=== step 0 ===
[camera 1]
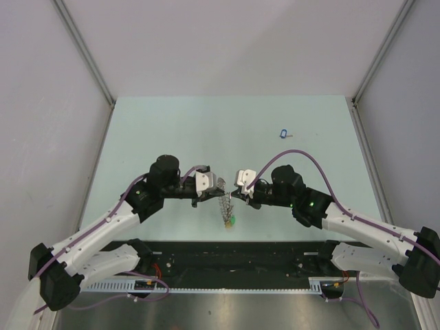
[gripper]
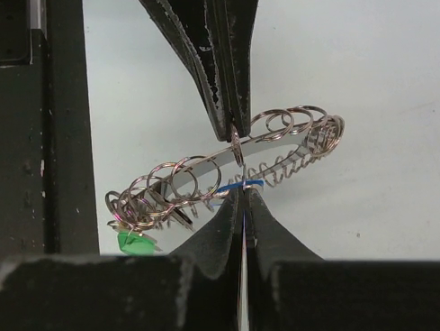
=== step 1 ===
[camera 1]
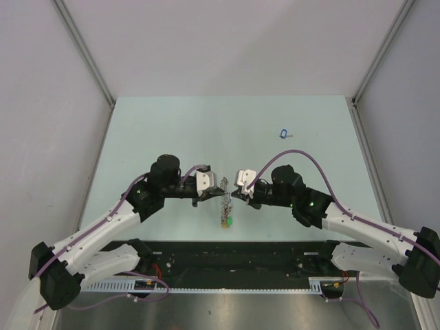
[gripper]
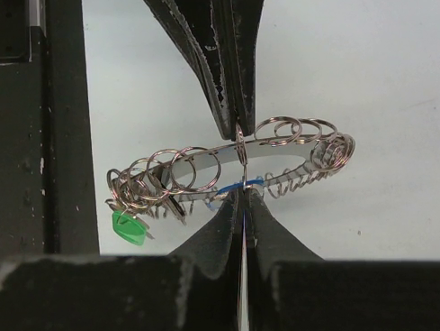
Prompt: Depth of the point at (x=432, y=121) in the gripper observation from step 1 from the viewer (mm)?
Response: 412

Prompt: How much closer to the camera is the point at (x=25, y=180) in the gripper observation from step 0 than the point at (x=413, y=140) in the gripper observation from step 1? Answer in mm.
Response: 74

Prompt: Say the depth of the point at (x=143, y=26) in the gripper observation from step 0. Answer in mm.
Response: 396

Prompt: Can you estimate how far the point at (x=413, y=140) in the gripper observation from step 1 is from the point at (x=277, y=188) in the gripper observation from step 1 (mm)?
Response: 185

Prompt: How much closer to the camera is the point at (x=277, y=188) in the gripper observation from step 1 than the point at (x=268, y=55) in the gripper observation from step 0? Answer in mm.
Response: 55

